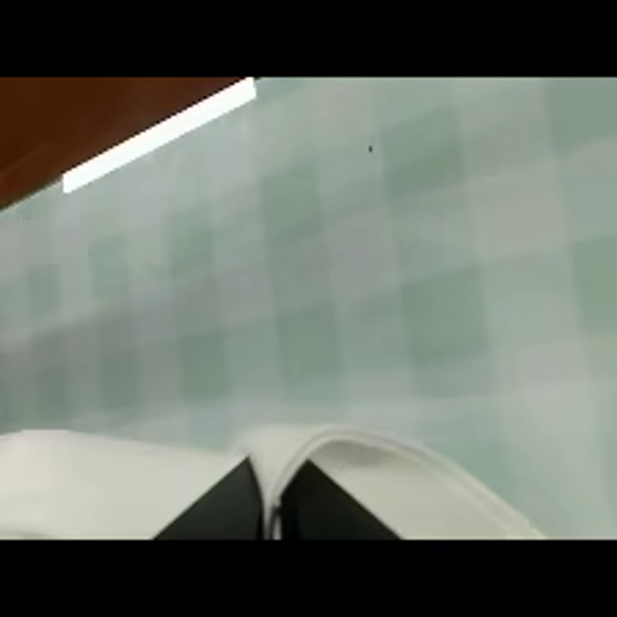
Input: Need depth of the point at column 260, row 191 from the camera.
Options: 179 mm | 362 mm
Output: 362 mm
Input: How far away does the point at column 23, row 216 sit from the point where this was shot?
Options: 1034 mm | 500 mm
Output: 500 mm
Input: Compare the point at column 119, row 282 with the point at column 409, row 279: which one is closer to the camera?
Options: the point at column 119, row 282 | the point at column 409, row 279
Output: the point at column 409, row 279
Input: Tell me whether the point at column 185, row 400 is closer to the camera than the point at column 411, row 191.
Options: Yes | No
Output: No
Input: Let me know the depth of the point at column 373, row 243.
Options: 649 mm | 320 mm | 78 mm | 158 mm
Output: 320 mm
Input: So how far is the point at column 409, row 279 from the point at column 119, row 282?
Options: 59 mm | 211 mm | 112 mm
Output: 211 mm
